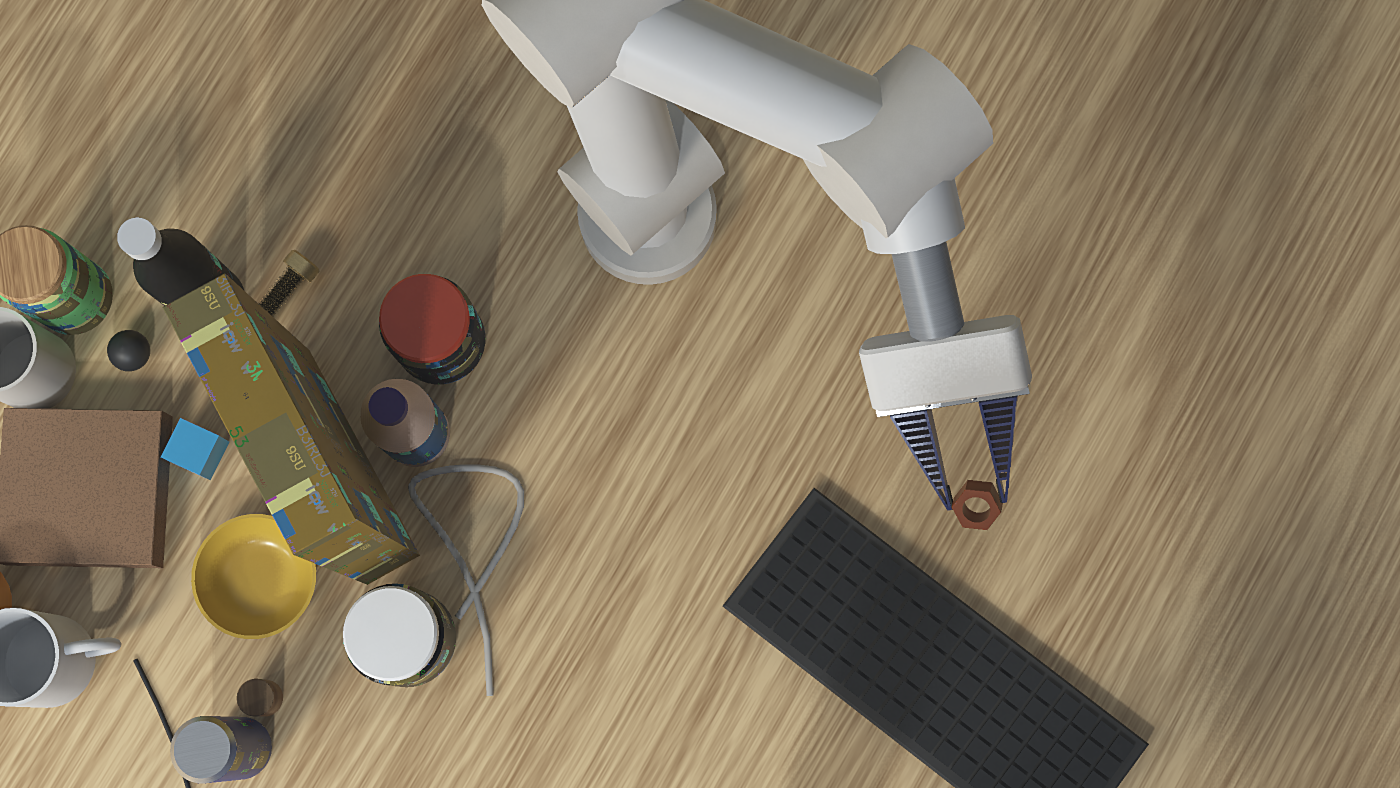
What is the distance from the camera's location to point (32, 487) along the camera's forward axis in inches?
67.85

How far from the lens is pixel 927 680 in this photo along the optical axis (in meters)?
1.705

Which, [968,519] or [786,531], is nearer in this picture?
[968,519]

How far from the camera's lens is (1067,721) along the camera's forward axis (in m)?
1.701

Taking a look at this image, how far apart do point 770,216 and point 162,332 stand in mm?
552

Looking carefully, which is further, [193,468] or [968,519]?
[193,468]

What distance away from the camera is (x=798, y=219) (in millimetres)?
1791

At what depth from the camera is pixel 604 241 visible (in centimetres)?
175.4

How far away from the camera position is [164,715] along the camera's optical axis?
1723 mm

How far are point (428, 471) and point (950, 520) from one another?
45.8 cm

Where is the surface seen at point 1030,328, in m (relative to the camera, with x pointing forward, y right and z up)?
(1.772, 0.293, 0.058)

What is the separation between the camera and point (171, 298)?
5.394 ft

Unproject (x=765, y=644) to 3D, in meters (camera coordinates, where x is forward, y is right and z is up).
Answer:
(1.729, 0.057, -0.217)

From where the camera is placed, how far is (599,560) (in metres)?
1.743

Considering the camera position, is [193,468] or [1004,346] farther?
[193,468]

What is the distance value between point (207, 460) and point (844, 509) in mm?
554

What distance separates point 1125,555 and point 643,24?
0.698 meters
